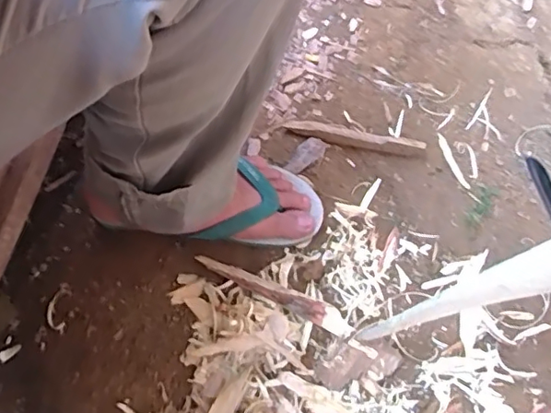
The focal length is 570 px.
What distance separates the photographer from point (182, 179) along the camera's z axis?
49.8 cm

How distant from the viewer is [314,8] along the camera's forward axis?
756 millimetres

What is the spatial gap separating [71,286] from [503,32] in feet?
2.06

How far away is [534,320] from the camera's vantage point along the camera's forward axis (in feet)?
1.97

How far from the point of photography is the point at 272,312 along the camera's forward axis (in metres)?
0.59

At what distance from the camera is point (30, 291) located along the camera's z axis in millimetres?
626

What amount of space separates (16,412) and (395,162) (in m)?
0.51

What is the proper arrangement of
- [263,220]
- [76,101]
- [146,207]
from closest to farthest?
[76,101]
[146,207]
[263,220]

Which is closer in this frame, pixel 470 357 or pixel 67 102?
pixel 67 102

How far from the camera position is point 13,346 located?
610mm

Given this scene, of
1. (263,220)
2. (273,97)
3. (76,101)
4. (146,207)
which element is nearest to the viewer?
(76,101)

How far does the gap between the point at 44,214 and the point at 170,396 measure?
268 millimetres

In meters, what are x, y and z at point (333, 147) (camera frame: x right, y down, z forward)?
(0.071, -0.072, 0.697)

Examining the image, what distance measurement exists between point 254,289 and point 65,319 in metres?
0.20

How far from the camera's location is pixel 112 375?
57.3cm

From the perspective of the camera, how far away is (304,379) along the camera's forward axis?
0.56m

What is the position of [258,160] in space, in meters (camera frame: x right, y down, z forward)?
(-0.019, -0.052, 0.645)

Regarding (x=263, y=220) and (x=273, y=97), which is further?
(x=273, y=97)

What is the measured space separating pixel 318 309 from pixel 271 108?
264 mm

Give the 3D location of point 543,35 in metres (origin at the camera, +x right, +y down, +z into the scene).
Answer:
(0.352, -0.225, 0.744)

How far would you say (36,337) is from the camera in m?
0.60

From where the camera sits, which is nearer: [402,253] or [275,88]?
[402,253]

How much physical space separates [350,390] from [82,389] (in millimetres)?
273
